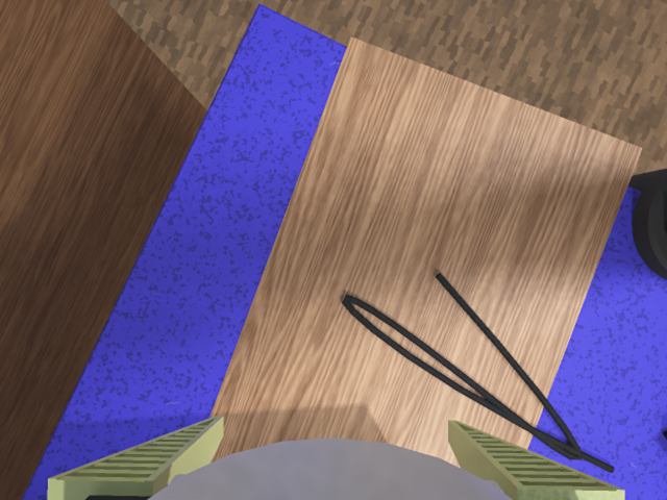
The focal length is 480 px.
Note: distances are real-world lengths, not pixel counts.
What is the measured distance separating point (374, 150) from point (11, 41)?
1.281 ft

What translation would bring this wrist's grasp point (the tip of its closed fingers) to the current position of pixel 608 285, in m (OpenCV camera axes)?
(0.203, -0.031, 0.198)

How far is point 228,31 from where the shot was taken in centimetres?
114.6

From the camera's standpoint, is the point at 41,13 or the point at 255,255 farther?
the point at 41,13

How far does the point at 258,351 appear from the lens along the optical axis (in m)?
0.35

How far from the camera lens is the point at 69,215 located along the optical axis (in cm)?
71.7

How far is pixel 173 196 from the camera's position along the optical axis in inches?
13.69

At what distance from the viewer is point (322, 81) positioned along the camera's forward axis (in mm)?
348

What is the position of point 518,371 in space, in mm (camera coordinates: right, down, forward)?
(135, 89, 348)

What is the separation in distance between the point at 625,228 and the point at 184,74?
3.476 feet

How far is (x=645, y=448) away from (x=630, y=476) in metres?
0.02

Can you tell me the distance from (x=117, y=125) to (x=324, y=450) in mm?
783

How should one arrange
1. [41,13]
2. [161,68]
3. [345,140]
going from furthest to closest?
1. [161,68]
2. [41,13]
3. [345,140]

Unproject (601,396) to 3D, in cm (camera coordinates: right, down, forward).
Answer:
(19.9, 10.9, 35.5)

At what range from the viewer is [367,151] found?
1.143 ft

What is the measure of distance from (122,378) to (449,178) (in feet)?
0.92

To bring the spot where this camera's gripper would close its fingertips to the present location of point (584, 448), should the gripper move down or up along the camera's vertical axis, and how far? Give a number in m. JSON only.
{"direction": "down", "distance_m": 0.090}

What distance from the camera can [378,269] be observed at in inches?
13.79

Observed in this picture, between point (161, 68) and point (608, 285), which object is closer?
point (608, 285)

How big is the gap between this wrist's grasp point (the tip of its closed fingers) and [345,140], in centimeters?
23.7

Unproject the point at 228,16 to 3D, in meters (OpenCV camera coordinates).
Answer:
(-0.251, -0.561, 1.145)

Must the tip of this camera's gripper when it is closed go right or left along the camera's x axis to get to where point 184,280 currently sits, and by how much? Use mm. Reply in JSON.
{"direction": "left", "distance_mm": 109}

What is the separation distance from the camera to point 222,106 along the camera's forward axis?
0.35 metres

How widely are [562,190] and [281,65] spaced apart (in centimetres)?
22.5

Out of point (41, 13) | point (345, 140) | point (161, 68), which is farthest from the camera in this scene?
point (161, 68)

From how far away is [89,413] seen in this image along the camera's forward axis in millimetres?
350
